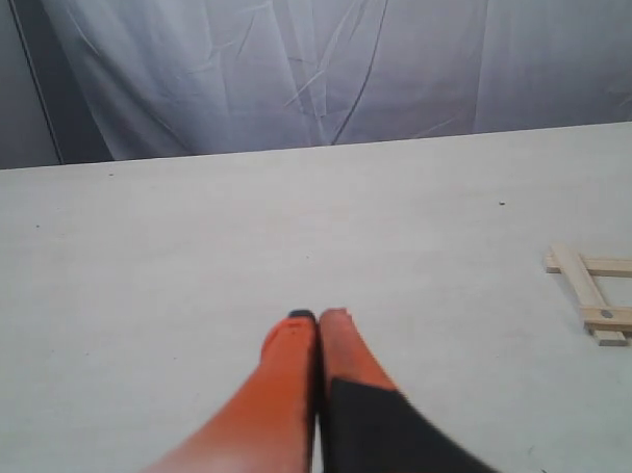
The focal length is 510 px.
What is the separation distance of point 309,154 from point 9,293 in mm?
377

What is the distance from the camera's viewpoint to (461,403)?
330 mm

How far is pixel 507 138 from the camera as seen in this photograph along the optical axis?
0.700 metres

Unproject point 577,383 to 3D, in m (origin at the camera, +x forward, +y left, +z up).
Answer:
(0.338, -0.168, -0.094)

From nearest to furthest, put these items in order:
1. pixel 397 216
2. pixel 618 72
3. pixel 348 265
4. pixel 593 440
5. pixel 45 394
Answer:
1. pixel 593 440
2. pixel 45 394
3. pixel 348 265
4. pixel 397 216
5. pixel 618 72

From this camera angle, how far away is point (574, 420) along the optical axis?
317mm

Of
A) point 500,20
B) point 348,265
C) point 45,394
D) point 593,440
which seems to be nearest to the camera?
point 593,440

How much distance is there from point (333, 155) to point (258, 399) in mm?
603

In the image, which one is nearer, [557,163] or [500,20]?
[557,163]

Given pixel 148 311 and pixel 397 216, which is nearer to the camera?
pixel 148 311

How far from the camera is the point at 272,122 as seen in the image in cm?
80.9

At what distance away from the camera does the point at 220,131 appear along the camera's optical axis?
0.823 m

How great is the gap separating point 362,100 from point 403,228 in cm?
35.2

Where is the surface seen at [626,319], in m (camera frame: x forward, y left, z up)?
(0.378, -0.224, -0.060)

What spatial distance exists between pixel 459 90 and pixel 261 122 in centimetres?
31.6

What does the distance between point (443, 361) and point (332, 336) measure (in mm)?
279

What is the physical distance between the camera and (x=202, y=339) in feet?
1.261

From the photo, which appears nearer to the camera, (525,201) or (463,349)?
(463,349)

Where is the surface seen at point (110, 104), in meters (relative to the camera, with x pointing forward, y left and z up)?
(0.822, 0.331, 0.214)

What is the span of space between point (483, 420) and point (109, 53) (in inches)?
28.20

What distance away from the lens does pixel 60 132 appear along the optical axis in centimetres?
85.7

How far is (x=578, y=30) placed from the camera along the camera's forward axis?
75.7 centimetres

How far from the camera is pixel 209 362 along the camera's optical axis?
36.5cm
